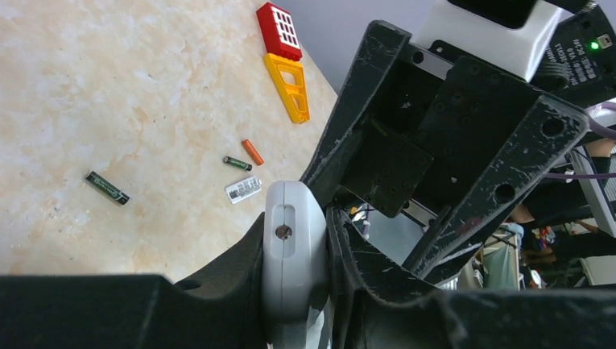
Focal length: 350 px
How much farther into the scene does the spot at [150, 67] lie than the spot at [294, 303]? 32.5 centimetres
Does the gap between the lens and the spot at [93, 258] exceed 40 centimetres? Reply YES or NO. NO
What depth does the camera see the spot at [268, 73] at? 61.3 centimetres
